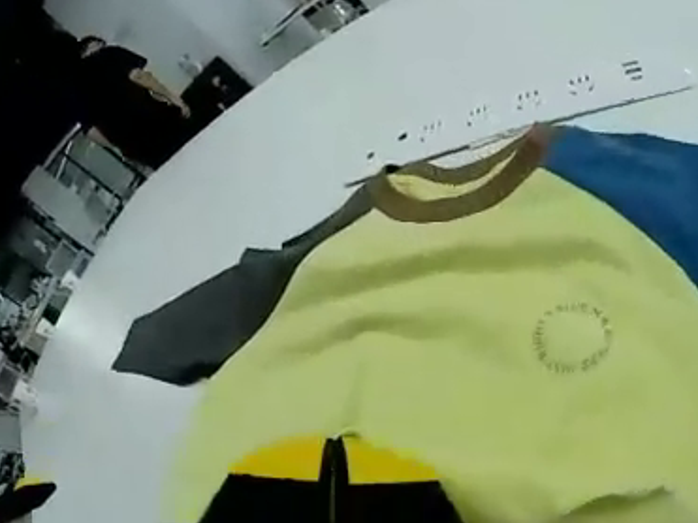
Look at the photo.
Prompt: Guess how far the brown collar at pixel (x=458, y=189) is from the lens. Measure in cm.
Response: around 23.4 cm

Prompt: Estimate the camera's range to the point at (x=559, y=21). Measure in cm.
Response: around 27.7 cm

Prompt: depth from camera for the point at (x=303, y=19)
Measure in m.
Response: around 2.603 m

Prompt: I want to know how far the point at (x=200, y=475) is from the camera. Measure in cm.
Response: around 23.3 cm

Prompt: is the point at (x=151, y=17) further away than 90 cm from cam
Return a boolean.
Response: true

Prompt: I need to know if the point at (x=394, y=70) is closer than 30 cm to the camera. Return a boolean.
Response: false

